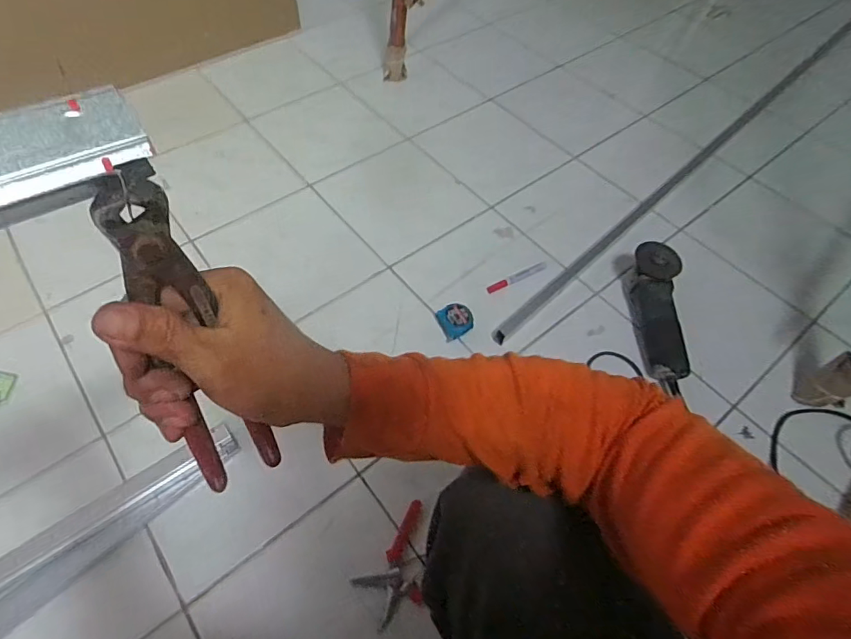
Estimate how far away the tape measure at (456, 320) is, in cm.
90.9
